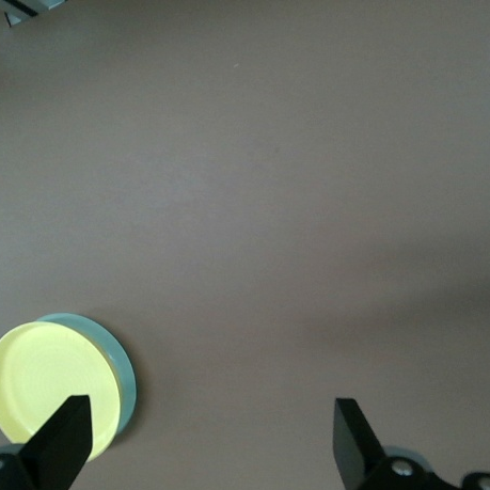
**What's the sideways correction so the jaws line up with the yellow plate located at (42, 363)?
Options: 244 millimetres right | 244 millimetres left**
244 millimetres left

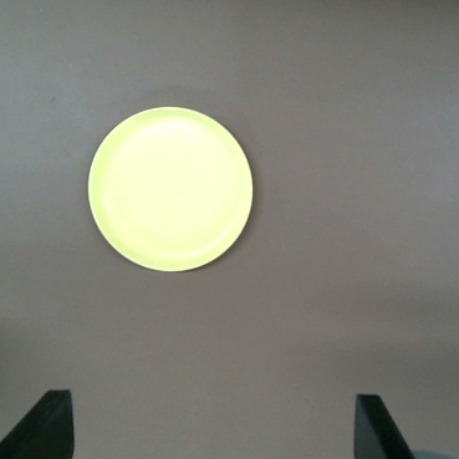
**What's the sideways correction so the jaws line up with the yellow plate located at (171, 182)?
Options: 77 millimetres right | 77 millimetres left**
77 millimetres left

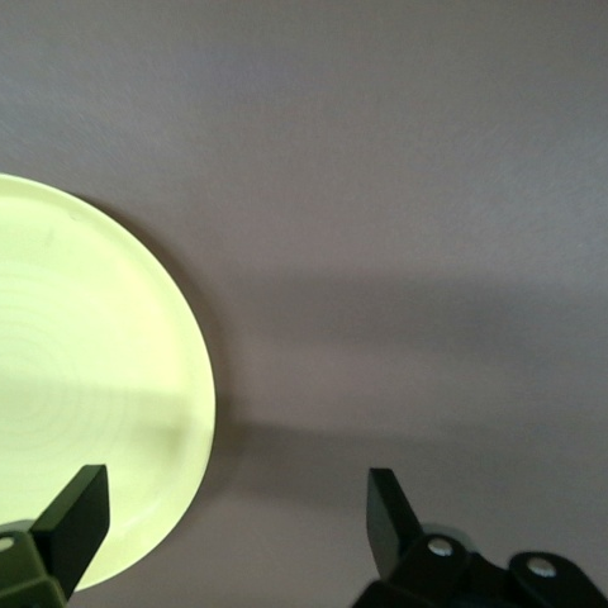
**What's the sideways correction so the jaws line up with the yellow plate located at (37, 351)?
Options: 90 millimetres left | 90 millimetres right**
90 millimetres left

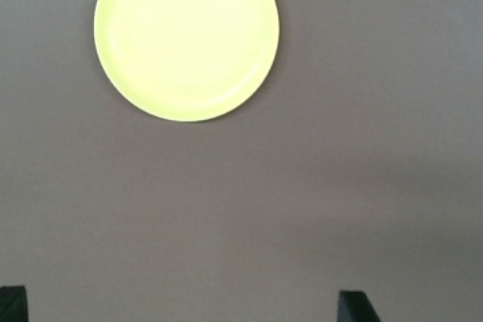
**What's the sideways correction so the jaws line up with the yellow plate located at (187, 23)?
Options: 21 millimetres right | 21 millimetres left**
21 millimetres left

